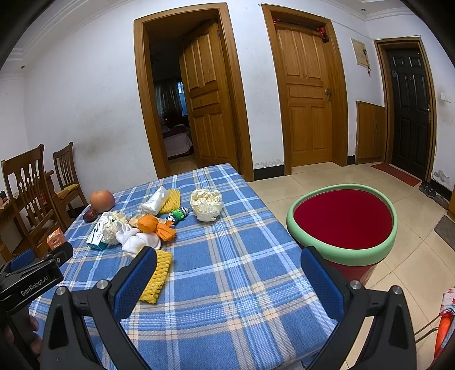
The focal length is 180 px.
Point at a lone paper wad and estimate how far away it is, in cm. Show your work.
Position in the image: (206, 203)
Endpoints: (190, 204), (223, 207)
Span in pixels = √((223 − 190)² + (207 − 204)²) = 33 px
Real span ≈ 5.8 cm
Depth = focal length × real span / span in pixels = 180 × 5.8 / 33 = 31.6 cm
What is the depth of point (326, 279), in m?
0.07
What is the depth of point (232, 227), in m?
0.28
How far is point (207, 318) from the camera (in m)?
0.15
